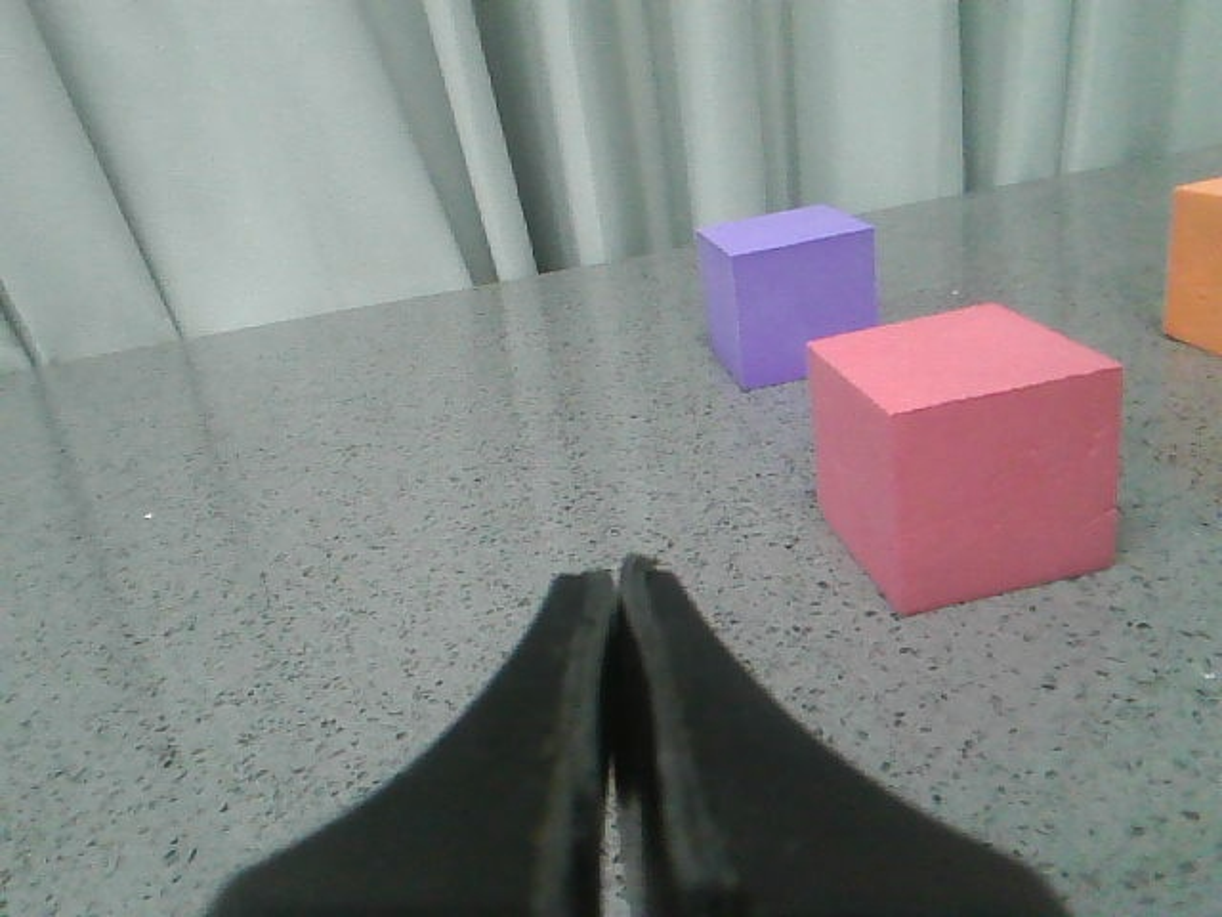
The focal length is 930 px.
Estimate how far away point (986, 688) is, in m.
0.217
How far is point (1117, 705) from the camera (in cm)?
20.6
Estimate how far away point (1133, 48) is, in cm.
64.1
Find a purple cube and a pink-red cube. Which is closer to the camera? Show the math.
Purple cube: pixel (787, 276), depth ~ 38.0 cm
Pink-red cube: pixel (969, 421), depth ~ 22.6 cm
Compare the depths: 22.6 < 38.0
Answer: pink-red cube
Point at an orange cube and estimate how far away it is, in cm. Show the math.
Location: (1194, 253)
Opposite edges: (1192, 184), (1192, 342)
Size in pixels = 342 - 184 = 158 px
True size ~ 6.1 cm
Depth = focal length * true size / size in pixels = 930 * 6.1 / 158 = 35.9 cm
